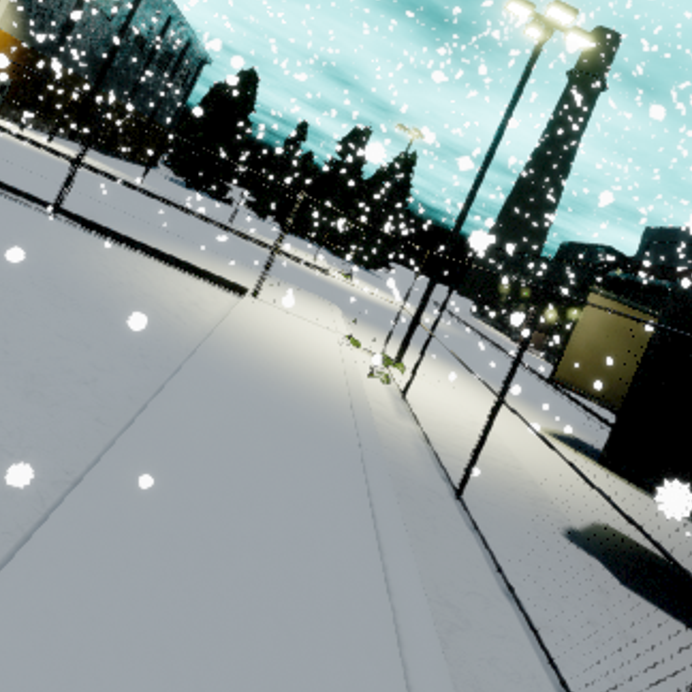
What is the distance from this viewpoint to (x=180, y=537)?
5298 millimetres

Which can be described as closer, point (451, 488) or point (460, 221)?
point (451, 488)

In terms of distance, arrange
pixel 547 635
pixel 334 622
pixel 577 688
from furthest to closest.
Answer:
pixel 547 635
pixel 577 688
pixel 334 622

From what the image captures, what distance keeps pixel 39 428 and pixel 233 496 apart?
1.76 m

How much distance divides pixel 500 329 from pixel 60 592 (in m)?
60.5

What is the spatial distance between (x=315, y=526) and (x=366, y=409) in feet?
16.0

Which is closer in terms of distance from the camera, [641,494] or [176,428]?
[176,428]

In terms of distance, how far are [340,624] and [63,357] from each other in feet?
15.6

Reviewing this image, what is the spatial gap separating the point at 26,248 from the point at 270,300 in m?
6.85

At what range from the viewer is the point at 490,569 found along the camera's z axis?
7.66 meters

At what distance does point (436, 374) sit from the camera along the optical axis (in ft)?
67.1

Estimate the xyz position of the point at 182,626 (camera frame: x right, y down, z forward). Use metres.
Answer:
(-0.90, 1.55, 4.40)

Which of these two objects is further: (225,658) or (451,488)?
(451,488)

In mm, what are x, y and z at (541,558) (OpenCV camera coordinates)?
(2405, 2493, 8686)

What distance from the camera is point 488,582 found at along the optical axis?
288 inches

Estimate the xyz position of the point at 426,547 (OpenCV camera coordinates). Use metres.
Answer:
(0.86, 2.00, 7.47)

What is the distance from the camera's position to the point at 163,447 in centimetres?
664

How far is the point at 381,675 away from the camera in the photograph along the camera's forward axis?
187 inches

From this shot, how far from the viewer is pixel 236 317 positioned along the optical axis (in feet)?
46.2

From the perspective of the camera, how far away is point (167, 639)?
425cm

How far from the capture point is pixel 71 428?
21.7 ft

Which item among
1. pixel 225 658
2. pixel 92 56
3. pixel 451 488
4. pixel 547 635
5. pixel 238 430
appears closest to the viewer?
pixel 225 658

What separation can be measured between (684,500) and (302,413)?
699 cm
